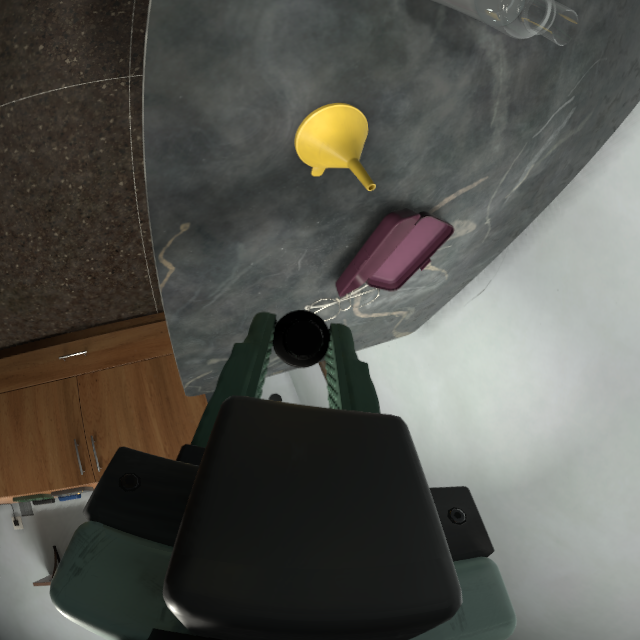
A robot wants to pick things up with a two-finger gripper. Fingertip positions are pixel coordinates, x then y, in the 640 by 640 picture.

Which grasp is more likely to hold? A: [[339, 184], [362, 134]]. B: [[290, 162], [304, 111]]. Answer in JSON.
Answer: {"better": "A", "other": "misses"}

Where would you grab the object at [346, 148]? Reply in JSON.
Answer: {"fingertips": [[324, 177], [378, 147]]}

